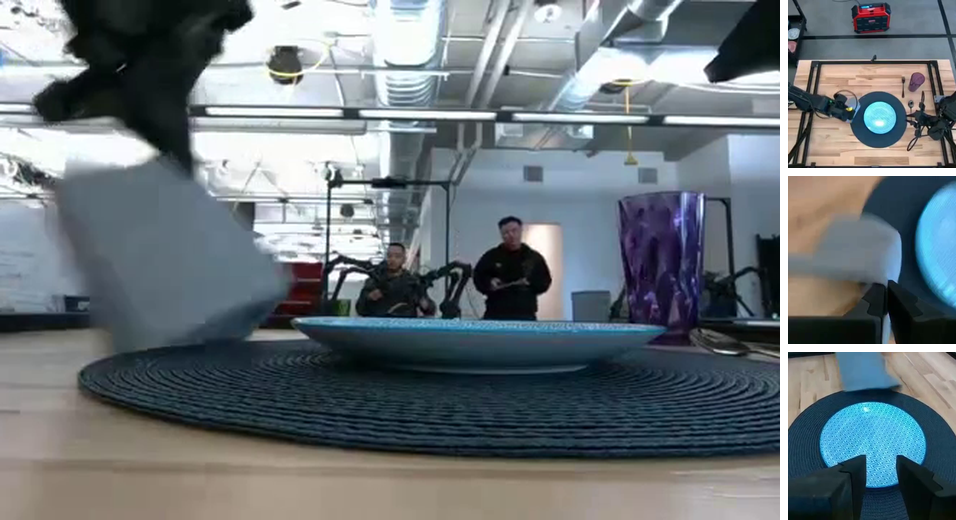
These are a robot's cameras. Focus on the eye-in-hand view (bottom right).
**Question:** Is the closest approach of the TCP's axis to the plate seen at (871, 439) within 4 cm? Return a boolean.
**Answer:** False

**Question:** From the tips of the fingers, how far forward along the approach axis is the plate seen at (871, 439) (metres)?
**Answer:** 0.199 m

